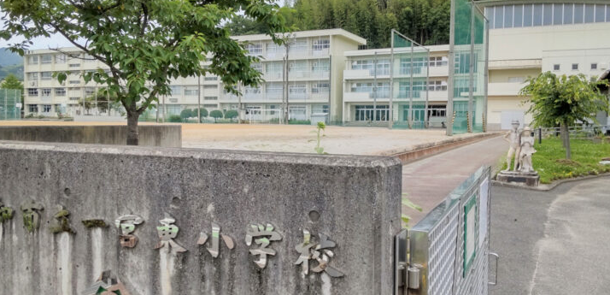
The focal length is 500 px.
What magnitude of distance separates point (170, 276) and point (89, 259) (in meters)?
0.47

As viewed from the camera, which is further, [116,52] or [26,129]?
[26,129]

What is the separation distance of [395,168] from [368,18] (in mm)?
70750

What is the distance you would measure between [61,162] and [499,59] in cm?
5170

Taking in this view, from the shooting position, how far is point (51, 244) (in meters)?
2.37

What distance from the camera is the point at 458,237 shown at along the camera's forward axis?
6.95 feet

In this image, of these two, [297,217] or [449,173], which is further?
[449,173]

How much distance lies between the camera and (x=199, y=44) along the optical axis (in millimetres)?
5200

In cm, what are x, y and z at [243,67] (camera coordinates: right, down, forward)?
(-80, -104, 655)

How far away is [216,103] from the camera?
65.2 m

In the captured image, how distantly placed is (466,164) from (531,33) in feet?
137

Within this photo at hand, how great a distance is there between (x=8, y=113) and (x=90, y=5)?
44.4 m

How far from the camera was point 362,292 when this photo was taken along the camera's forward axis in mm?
1690

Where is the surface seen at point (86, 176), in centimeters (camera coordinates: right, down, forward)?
(-99, 13, 226)

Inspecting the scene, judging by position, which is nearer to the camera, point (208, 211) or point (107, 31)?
point (208, 211)

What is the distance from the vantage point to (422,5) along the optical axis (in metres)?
68.6

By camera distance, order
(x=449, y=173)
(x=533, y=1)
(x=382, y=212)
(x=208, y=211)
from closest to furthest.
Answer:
(x=382, y=212) → (x=208, y=211) → (x=449, y=173) → (x=533, y=1)

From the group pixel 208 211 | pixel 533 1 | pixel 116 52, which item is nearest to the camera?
pixel 208 211

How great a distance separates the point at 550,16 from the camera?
158 ft

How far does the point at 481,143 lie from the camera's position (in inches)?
877

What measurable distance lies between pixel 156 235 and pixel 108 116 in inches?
2528

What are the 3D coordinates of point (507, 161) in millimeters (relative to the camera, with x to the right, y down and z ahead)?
(4835, 326, 12158)

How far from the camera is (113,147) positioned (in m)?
2.23
